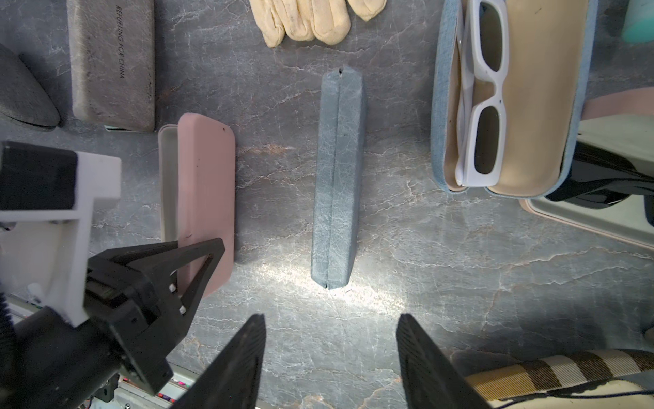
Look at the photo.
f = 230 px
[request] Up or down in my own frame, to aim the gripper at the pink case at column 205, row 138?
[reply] up
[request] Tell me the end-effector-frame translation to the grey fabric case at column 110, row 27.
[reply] left by 222 mm / up by 129 mm / forward by 213 mm
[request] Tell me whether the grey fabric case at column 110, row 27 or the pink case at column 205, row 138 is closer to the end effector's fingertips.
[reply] the pink case
